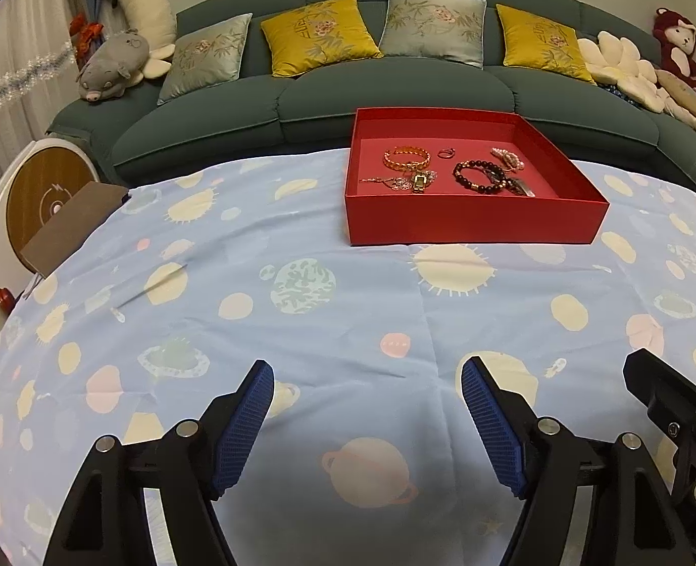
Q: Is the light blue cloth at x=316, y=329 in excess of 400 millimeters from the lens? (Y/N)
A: N
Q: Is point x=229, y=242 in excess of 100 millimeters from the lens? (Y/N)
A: Y
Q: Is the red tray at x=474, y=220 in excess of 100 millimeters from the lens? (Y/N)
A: Y
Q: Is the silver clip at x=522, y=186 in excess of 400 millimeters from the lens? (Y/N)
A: N
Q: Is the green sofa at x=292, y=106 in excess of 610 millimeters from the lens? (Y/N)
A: Y
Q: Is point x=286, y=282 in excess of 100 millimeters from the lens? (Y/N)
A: Y
